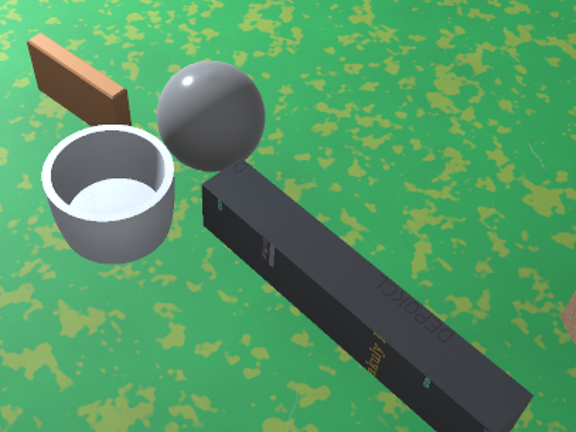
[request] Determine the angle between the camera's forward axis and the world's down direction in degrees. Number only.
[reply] 40
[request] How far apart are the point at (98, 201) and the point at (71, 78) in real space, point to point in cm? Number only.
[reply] 5.4
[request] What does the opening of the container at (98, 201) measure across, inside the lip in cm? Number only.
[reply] 4.1
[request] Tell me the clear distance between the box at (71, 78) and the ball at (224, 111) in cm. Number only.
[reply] 1.3
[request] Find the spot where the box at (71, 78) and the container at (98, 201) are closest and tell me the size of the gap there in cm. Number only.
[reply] 1.5
